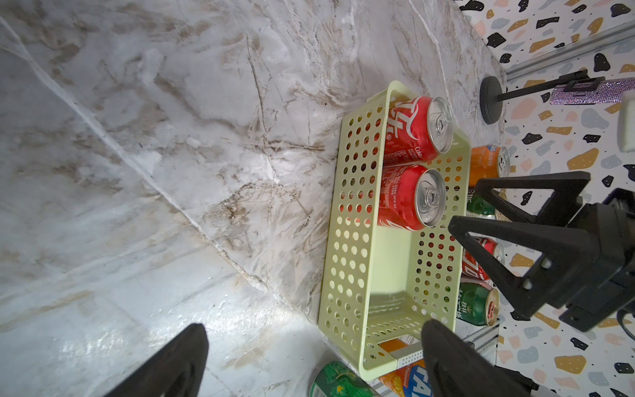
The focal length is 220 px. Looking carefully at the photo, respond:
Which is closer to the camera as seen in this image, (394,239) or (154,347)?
(154,347)

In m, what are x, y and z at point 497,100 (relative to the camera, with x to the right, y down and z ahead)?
(0.483, -0.262, 0.587)

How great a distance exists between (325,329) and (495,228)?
0.668 feet

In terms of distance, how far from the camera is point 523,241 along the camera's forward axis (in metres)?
0.16

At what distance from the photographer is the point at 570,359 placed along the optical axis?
0.59 meters

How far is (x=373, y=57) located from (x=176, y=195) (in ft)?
1.07

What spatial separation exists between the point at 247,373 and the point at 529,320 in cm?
83.7

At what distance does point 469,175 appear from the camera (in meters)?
0.34

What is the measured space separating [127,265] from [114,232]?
27 mm

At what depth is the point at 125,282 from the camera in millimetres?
180

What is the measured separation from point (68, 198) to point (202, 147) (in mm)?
98

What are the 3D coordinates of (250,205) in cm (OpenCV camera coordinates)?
(-6.7, -0.1, 23.7)

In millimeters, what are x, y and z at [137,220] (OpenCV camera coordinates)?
(-145, 10, 183)

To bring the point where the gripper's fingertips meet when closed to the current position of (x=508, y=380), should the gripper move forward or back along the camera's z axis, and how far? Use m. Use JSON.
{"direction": "back", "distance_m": 0.033}

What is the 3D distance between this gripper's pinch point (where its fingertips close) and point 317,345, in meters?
0.23

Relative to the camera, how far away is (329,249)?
28.7cm

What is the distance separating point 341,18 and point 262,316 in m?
0.37

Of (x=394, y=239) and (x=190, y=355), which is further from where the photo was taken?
(x=394, y=239)

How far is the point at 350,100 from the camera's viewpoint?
0.31 metres

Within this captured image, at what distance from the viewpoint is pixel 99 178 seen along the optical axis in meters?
0.17

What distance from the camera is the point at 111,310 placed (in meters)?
0.17

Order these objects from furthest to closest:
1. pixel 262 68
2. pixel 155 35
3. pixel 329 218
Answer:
1. pixel 329 218
2. pixel 262 68
3. pixel 155 35

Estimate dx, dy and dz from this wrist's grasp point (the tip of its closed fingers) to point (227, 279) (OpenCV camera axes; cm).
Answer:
(-8.8, 1.8, 13.0)

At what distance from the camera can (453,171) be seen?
1.151 feet

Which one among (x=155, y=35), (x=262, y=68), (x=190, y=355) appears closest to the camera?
(x=190, y=355)

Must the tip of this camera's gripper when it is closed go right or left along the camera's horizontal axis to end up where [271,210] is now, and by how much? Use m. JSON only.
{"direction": "left", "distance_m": 0.048}

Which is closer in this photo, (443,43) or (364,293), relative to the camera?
(364,293)
